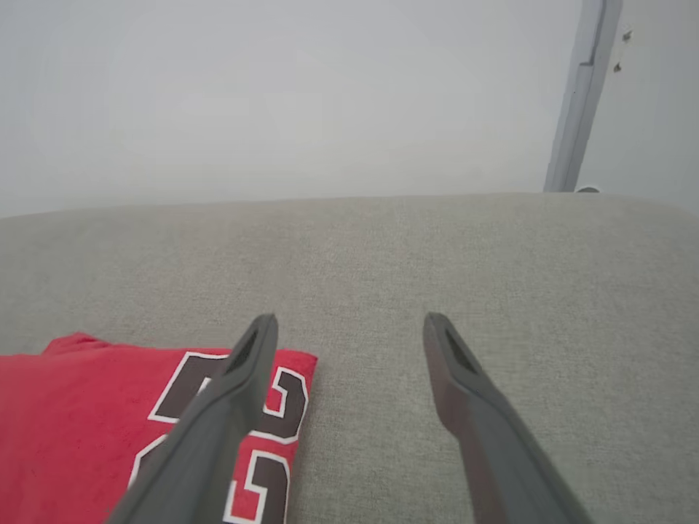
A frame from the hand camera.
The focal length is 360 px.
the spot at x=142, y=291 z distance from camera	12.8 in
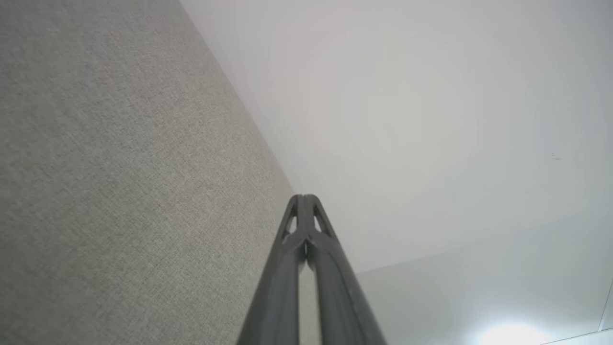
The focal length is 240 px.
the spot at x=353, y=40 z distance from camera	20.4 in
